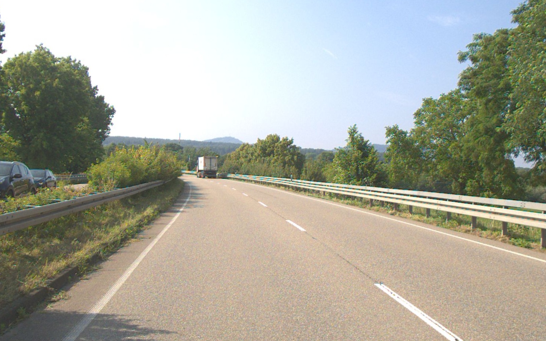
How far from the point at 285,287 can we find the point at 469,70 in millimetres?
28958

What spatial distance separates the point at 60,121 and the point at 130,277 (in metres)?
72.1

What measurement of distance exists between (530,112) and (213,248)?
18.6 m

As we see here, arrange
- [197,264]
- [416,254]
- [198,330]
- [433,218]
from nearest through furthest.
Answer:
[198,330], [197,264], [416,254], [433,218]

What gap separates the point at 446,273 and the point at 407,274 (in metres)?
0.68

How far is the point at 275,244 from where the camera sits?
13477 millimetres

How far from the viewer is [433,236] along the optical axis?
15639mm

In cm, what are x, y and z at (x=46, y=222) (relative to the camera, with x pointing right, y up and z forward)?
(-420, -93, 1170)

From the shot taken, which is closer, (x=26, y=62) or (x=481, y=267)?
(x=481, y=267)

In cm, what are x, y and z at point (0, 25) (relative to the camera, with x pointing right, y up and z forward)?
(-1964, 1000, 4551)

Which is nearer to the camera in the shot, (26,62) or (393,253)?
(393,253)

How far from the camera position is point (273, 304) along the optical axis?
24.7 ft

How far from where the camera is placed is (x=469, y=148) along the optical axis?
116ft

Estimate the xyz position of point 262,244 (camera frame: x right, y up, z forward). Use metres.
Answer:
(-0.23, -1.48, 13.41)

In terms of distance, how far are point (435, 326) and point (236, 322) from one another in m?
2.05

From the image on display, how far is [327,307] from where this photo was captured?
24.5 feet

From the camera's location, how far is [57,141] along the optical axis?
73.6 metres

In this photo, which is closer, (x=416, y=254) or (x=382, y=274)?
(x=382, y=274)

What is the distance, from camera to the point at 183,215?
867 inches

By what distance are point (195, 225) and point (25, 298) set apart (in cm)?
1085

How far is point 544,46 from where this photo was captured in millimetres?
30835

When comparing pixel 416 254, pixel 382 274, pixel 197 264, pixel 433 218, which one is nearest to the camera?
pixel 382 274

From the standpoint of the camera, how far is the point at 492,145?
35570mm
